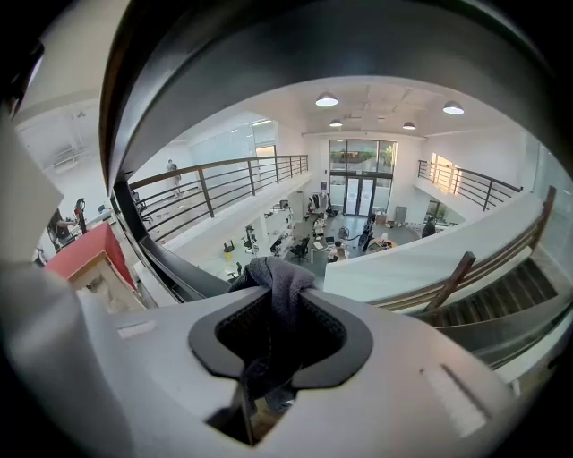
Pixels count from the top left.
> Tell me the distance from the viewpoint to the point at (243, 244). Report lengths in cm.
532.1 cm
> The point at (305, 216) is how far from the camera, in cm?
721.9 cm
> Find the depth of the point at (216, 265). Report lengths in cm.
464.8 cm
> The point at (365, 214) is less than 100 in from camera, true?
No
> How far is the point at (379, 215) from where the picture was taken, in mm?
5865 mm
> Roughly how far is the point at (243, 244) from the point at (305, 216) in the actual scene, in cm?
357.7 cm
